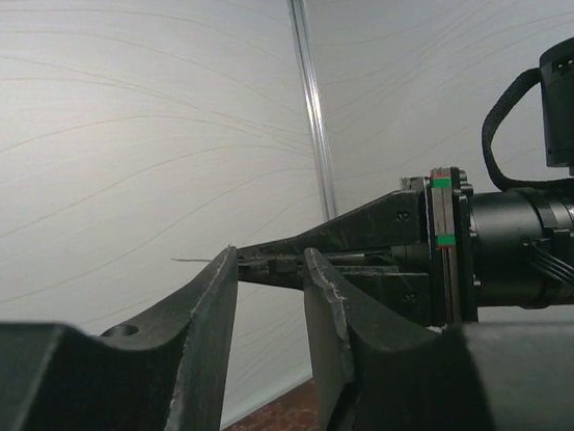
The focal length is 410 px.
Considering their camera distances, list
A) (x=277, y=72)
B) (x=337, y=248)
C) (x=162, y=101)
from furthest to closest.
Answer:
(x=277, y=72) → (x=162, y=101) → (x=337, y=248)

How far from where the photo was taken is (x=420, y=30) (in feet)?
2.600

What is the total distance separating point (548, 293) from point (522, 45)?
63.4cm

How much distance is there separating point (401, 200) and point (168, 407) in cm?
12.8

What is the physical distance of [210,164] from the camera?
812mm

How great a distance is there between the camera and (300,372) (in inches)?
36.66

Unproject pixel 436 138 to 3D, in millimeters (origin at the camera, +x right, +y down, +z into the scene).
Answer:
(294, -152, 807)

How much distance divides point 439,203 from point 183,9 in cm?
78.4

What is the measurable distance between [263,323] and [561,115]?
757mm

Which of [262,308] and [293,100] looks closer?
[262,308]

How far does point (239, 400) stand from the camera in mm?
821

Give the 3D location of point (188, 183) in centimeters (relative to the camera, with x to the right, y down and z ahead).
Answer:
(-19.1, -6.2, 77.6)

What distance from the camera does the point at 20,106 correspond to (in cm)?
58.7

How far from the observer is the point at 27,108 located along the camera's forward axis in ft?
1.948

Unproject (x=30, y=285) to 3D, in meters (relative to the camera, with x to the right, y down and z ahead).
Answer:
(-0.382, 0.104, 0.588)

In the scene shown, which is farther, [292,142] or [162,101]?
[292,142]

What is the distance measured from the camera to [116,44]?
2.268 ft

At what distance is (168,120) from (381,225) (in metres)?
0.666

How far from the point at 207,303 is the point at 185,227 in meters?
0.696

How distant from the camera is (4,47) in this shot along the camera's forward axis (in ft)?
1.892

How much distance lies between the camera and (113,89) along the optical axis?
26.92 inches

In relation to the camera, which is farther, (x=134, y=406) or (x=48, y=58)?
(x=48, y=58)

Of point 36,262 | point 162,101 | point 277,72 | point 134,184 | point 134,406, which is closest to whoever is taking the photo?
point 134,406
